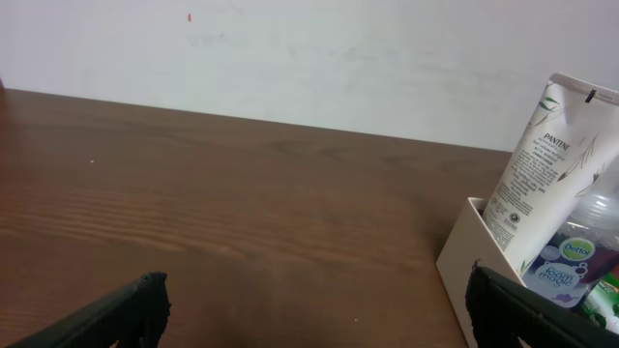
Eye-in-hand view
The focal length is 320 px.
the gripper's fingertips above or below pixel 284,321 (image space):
Above
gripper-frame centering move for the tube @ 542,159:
Right 17 centimetres, then down 2 centimetres
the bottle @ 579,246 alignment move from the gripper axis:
Right 22 centimetres, then down 10 centimetres
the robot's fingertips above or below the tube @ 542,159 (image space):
Below
